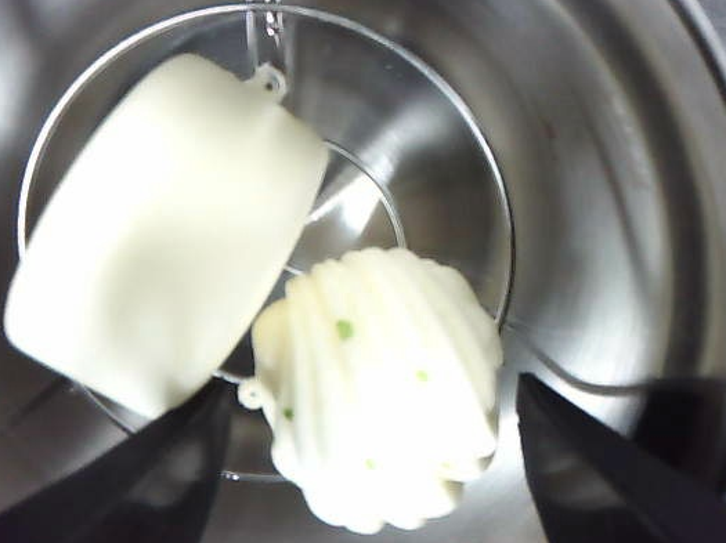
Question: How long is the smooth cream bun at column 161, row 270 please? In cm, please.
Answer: It's about 6.4cm long.

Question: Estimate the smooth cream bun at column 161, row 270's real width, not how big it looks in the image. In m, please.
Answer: Around 0.037m across.

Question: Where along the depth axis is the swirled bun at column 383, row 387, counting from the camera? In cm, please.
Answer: Close to 11.4cm.

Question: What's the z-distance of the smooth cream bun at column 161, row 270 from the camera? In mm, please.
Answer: About 100mm from the camera.

